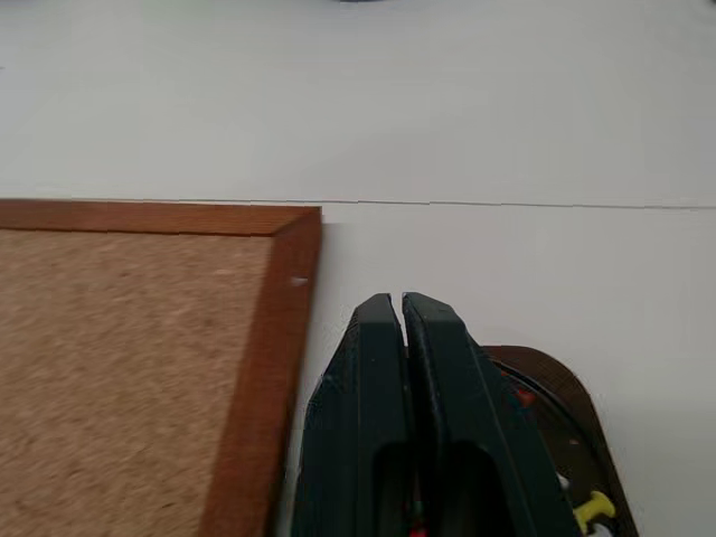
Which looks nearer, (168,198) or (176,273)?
(176,273)

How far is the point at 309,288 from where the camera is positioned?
6.44 inches

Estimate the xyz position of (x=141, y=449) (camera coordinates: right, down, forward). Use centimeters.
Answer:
(-6.2, 5.3, 12.8)

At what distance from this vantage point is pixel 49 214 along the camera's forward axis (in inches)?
7.69

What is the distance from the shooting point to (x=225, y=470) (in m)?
0.12

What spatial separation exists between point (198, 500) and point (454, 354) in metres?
0.09

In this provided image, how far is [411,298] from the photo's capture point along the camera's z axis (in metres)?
0.09

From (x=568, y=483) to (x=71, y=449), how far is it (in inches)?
5.56

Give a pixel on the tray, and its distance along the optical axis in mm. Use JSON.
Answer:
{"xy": [559, 392], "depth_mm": 133}

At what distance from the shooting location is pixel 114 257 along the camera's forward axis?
179mm

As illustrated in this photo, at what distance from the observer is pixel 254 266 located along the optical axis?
0.17 metres

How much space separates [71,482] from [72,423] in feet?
0.06

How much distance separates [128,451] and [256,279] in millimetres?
69

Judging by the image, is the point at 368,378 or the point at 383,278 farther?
the point at 383,278

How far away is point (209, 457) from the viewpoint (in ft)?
0.41

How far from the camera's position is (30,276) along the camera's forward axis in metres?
0.17

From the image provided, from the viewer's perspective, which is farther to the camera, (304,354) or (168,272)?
(168,272)

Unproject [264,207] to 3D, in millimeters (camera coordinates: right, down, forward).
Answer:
(-37, -26, 187)
